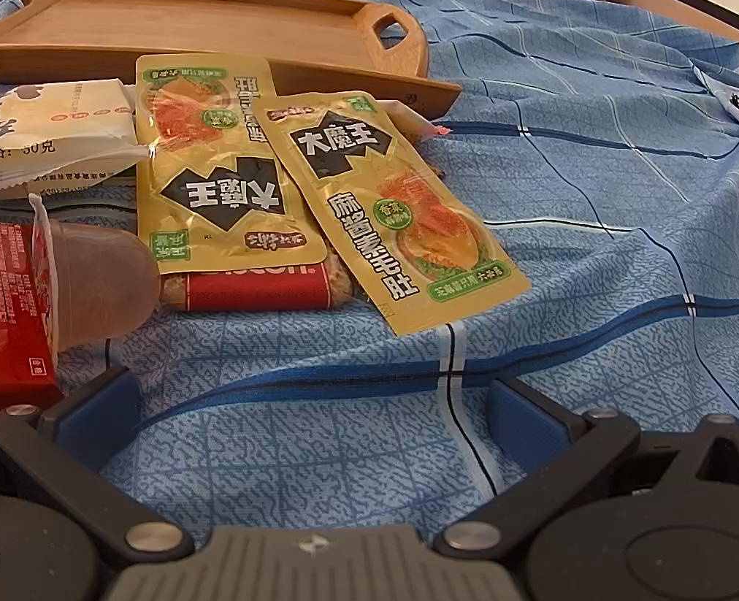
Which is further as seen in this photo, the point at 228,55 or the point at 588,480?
the point at 228,55

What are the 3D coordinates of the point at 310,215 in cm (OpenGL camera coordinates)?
(-2.2, 3.2, -20.2)

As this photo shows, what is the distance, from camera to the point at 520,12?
2.400 ft

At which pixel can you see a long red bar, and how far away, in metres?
(5, 295), 0.132 metres

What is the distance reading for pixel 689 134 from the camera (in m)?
0.443

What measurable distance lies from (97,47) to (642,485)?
1.081 ft

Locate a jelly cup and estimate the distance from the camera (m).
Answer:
(96, 281), 0.133 m

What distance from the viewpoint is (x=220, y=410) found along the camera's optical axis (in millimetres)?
127

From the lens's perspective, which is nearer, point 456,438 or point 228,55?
point 456,438

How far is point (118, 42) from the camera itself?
1.073 feet

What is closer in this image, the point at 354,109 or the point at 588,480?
the point at 588,480

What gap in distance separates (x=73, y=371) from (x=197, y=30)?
1.091 ft

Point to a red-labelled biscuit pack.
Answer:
(256,291)

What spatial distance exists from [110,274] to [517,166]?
0.233 m

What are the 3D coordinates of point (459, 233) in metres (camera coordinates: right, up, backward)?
(0.036, 0.026, -0.212)

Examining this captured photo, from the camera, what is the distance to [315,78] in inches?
11.90

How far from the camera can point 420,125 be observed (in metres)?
0.258

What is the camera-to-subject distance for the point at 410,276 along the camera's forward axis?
19.1 cm

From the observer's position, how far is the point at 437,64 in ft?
1.366

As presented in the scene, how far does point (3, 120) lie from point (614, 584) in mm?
246
